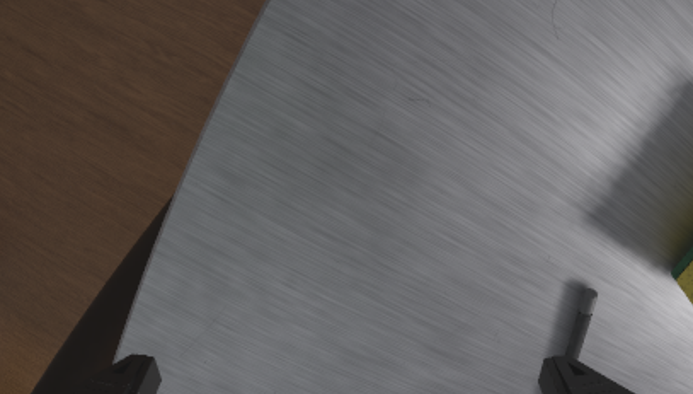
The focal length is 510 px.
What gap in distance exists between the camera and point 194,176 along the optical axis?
22.3 centimetres

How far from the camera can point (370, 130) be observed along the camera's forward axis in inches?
8.17

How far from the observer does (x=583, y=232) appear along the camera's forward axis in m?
0.222

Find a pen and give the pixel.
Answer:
(574,345)

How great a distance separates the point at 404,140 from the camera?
208 mm

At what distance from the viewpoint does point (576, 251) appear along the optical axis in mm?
227

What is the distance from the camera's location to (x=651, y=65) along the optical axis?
0.603ft

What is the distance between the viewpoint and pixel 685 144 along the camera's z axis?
19.7cm

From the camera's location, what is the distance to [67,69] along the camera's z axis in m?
1.076
